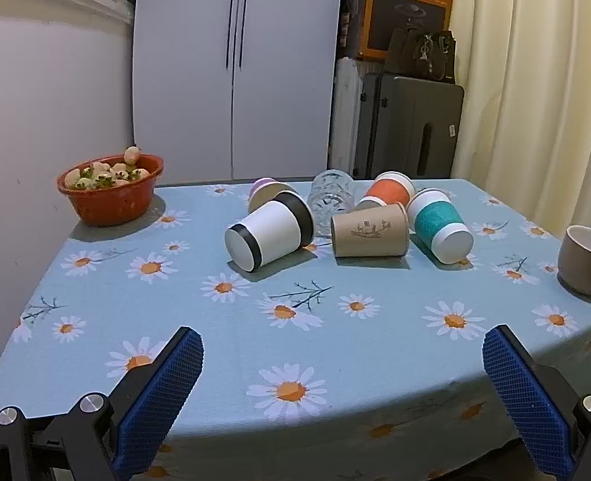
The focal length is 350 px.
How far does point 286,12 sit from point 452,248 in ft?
5.072

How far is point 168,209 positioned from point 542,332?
0.560 meters

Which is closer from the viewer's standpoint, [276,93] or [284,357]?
[284,357]

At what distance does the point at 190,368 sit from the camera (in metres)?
0.106

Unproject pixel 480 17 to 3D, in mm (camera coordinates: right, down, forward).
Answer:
(720, -918, 1076)

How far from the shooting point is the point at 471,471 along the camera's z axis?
0.518m

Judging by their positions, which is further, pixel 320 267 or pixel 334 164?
pixel 334 164

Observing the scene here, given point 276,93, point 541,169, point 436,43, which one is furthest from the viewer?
point 276,93

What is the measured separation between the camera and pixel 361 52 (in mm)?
1366

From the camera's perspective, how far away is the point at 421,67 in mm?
1232

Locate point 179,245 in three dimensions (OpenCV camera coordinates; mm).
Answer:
(-158, 7, 458)

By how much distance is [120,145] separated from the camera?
4.787 feet

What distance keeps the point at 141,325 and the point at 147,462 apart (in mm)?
272

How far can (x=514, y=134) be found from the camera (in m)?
1.082

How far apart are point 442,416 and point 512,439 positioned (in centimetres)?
25.9

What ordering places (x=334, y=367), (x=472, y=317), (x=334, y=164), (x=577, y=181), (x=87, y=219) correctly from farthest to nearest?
(x=334, y=164) > (x=577, y=181) > (x=87, y=219) > (x=472, y=317) > (x=334, y=367)

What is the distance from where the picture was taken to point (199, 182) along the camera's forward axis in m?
1.794

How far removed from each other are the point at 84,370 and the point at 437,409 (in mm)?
317

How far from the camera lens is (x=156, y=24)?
53.50 inches

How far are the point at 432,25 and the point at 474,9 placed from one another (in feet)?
0.769

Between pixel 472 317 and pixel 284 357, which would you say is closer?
pixel 284 357

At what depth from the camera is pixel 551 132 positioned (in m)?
0.922

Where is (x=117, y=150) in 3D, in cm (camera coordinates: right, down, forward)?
(-82.2, -39.6, 141.9)
